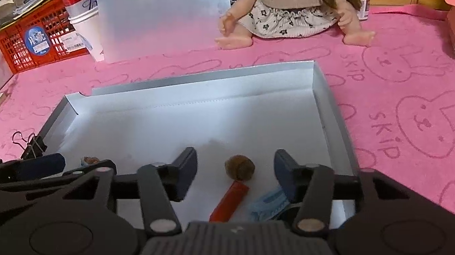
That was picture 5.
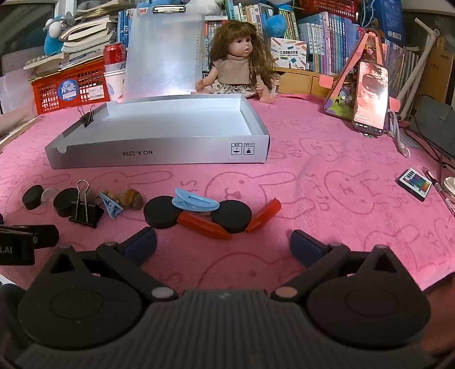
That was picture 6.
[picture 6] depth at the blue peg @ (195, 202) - 17.0 cm
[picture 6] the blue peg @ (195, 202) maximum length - 3.5 cm
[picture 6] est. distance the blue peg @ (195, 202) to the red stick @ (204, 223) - 2.0 cm
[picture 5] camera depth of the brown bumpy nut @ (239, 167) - 17.4 cm
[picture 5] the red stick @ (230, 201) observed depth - 16.1 cm
